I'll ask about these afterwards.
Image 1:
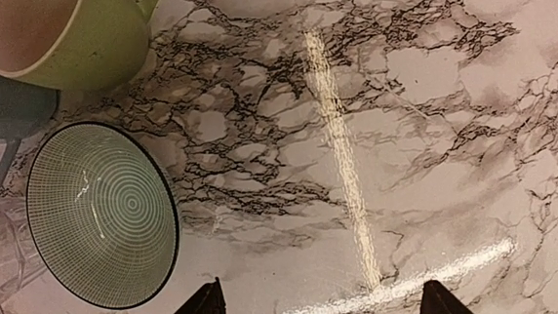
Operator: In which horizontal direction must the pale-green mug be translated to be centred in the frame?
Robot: right
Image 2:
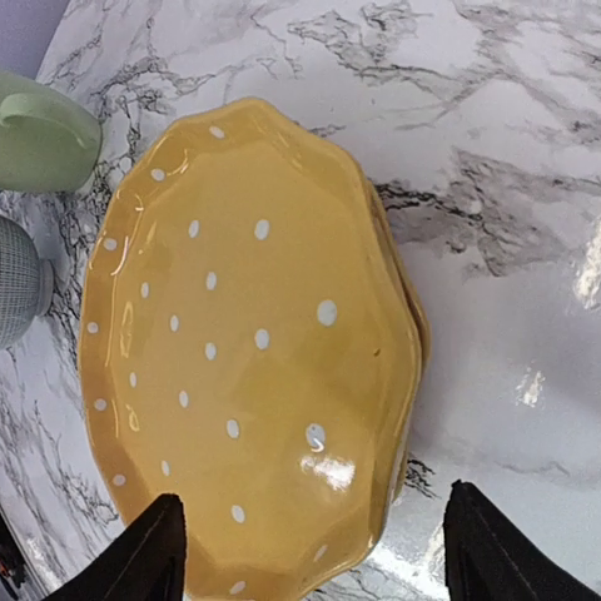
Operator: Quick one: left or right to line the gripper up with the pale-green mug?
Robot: left
